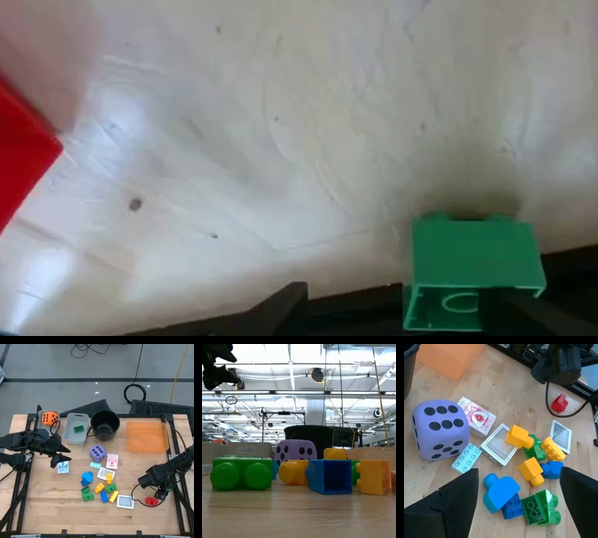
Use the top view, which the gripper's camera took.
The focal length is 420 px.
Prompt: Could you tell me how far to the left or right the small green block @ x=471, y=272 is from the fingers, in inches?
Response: right: 0.7 inches

